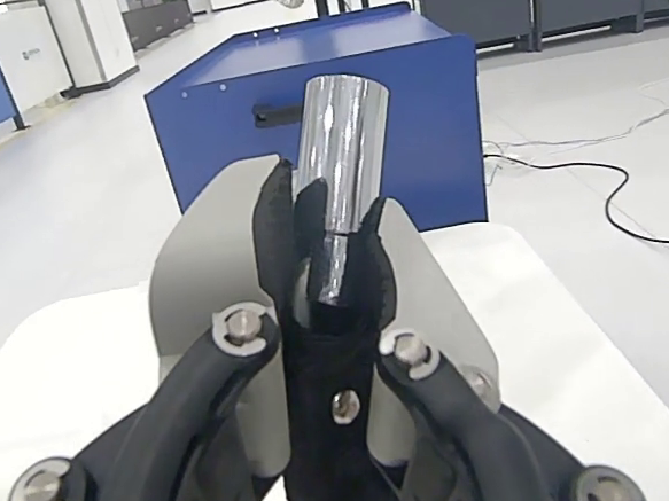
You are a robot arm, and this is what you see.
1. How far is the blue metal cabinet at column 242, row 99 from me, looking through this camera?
around 67.4 cm
